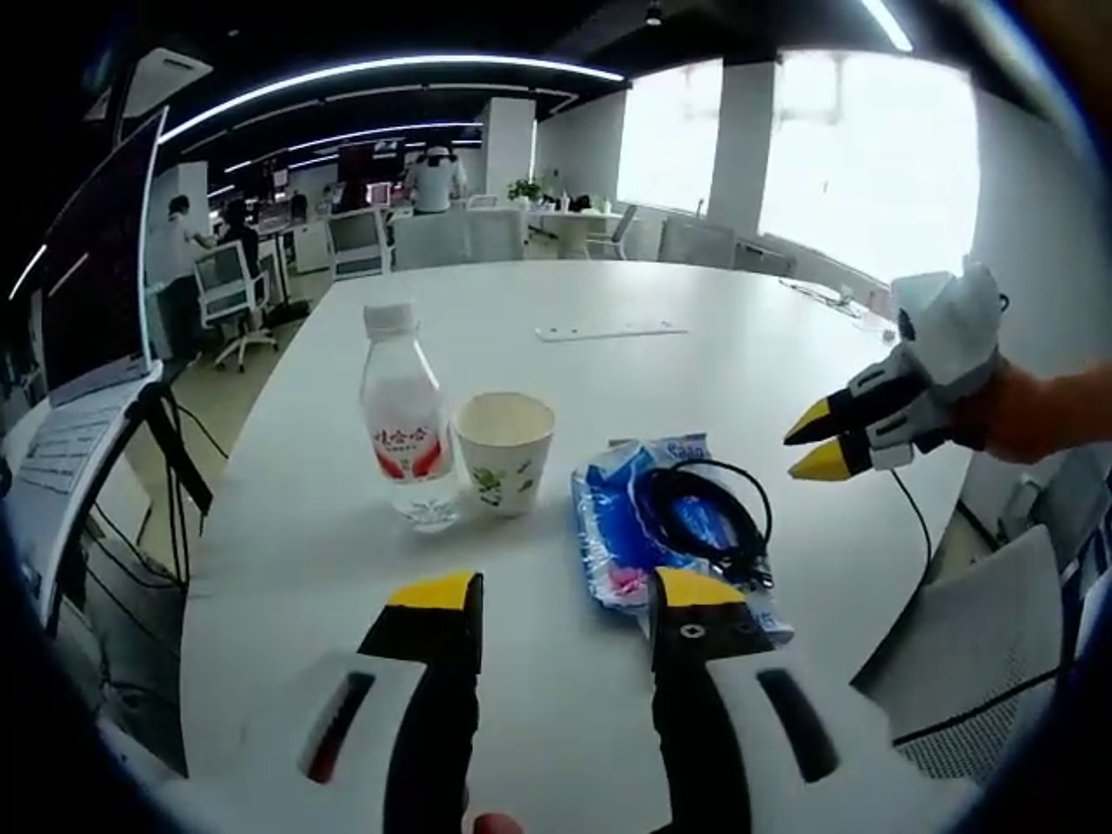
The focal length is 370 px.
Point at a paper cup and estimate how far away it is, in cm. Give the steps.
Location: (504, 430)
Edge pixels: (482, 502), (512, 394)
Apparent size = √((512 − 482)² + (502 − 394)²) = 112 px
Actual size ≈ 8.8 cm
Depth = focal length × actual size ÷ apparent size = 370 × 8.8 ÷ 112 = 29.1 cm
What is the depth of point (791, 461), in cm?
36.3
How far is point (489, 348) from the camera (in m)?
0.535
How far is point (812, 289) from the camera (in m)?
1.440
